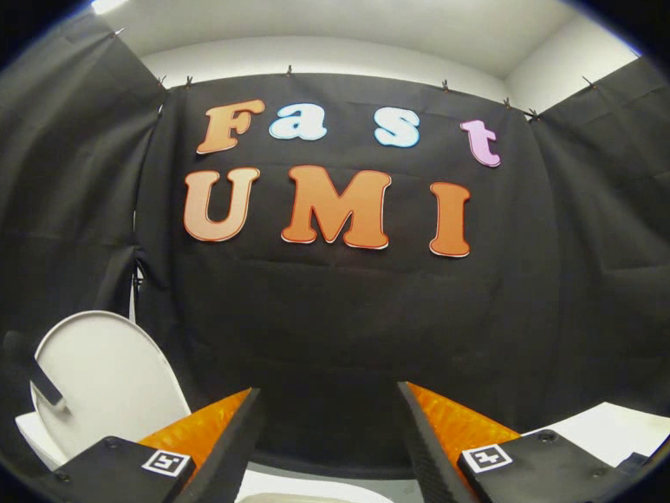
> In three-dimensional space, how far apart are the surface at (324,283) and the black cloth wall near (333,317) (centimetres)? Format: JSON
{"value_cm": 15.4}
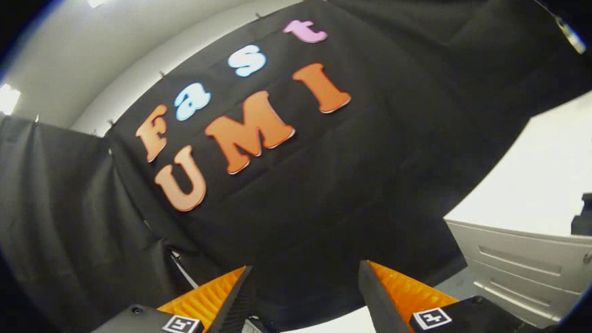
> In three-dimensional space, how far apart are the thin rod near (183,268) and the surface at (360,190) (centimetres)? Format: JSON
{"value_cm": 125.0}
